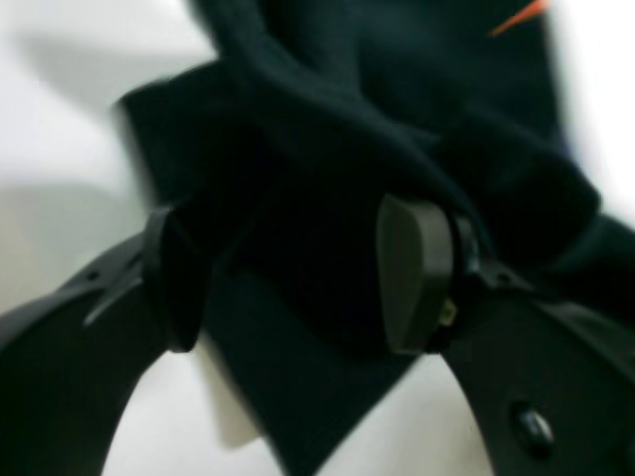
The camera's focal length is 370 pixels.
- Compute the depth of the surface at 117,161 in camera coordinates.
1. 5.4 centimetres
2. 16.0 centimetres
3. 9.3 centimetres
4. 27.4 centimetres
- 2
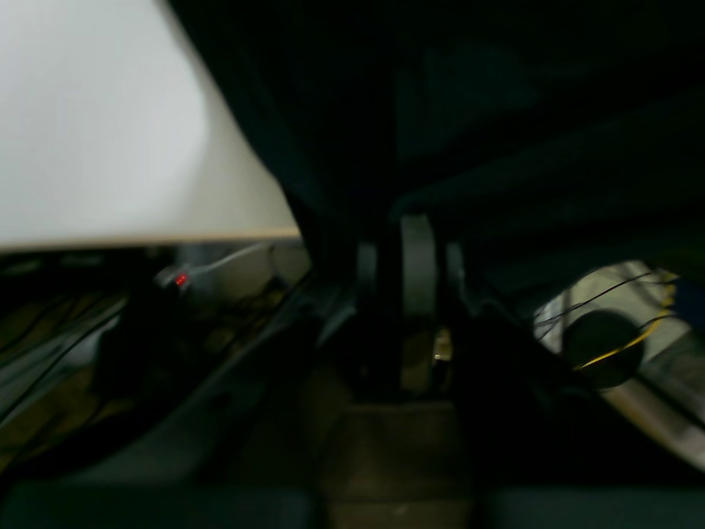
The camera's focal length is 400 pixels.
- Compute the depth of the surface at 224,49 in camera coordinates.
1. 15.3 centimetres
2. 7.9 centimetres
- 1
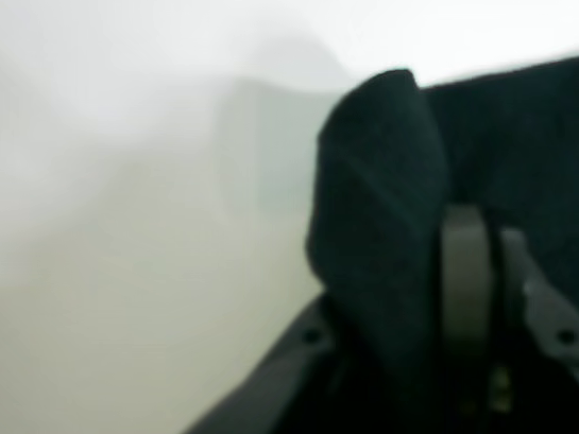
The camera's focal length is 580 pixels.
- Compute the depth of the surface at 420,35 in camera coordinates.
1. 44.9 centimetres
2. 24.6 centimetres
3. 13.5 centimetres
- 3
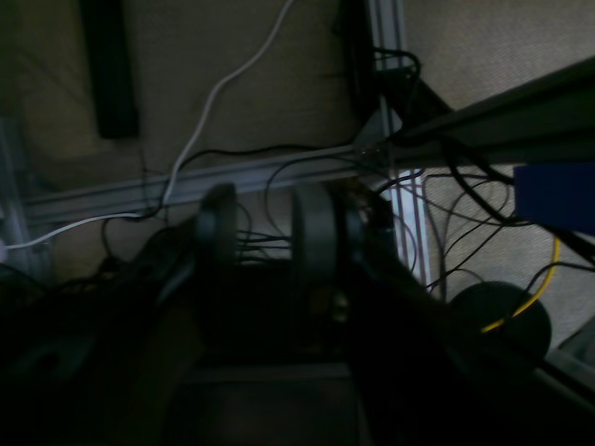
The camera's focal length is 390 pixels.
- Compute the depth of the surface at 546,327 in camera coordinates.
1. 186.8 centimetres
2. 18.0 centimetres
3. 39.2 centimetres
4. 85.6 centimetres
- 4
